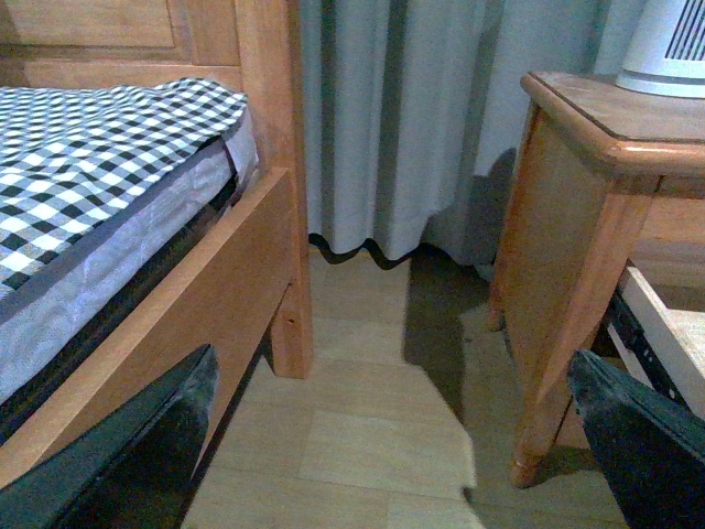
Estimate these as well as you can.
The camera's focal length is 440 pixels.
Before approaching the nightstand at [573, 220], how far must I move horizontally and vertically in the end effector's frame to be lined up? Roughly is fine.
Right by 22 cm, down by 11 cm
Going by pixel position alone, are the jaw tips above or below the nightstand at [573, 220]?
Below
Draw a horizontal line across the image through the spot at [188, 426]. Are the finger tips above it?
Yes
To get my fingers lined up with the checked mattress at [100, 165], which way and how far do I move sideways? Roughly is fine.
Left by 18 cm
